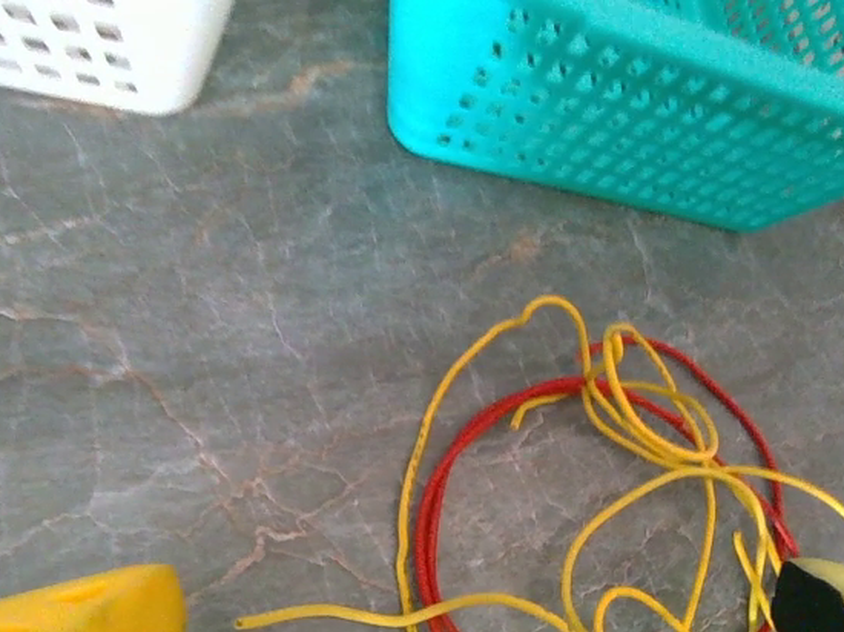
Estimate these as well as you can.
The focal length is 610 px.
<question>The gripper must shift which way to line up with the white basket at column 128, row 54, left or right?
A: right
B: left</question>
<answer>B: left</answer>
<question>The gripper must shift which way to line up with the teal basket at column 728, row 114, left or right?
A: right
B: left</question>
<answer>A: right</answer>
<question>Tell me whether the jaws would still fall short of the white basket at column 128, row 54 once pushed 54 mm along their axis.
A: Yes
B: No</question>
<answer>A: Yes</answer>
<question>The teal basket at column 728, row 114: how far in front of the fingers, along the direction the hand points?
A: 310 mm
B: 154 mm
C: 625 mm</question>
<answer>B: 154 mm</answer>
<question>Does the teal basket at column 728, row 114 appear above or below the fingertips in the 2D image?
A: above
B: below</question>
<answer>A: above</answer>
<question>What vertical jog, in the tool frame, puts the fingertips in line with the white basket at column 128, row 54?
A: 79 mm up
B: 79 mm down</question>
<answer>A: 79 mm up</answer>
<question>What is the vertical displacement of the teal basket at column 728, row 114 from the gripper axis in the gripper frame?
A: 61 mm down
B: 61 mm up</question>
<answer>B: 61 mm up</answer>
